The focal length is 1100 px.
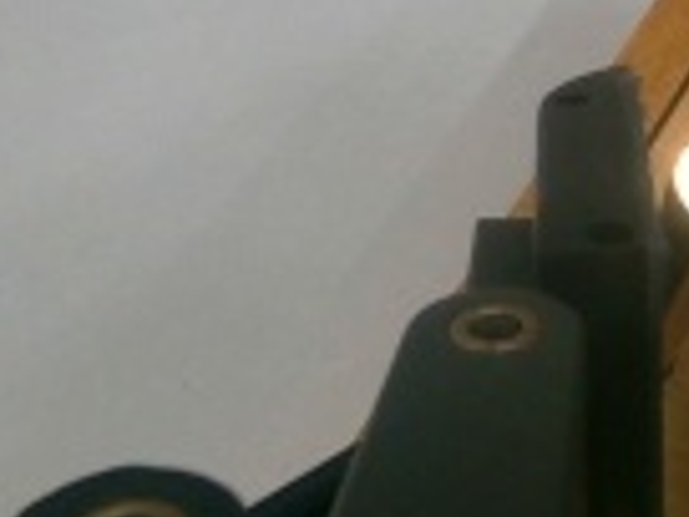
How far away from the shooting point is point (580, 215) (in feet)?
0.273

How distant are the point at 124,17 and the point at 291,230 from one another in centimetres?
3.4

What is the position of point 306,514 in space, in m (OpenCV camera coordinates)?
(-0.002, 0.016, 0.071)

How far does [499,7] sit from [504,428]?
0.314 ft

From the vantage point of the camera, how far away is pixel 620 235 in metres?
0.081

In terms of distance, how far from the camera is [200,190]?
135 mm

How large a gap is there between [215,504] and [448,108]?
8.6cm

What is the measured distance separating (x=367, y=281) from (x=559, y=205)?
0.167ft

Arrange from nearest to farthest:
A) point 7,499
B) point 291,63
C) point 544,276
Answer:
point 544,276
point 7,499
point 291,63

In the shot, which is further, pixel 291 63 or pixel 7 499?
pixel 291 63

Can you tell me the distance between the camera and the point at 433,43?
0.146 metres

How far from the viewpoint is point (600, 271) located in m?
0.079

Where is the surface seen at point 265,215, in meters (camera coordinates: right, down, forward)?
(-0.008, -0.005, 0.135)

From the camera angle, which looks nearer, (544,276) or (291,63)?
(544,276)

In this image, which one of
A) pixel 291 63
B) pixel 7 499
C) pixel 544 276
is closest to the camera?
pixel 544 276

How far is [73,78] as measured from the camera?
0.455ft

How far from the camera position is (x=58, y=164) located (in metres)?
0.135

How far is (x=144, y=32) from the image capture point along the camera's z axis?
0.142m

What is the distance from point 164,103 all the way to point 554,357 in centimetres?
8.0

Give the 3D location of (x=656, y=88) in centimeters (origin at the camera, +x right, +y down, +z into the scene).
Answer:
(3.5, -1.9, 12.0)

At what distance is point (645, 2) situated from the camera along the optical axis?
0.153 m
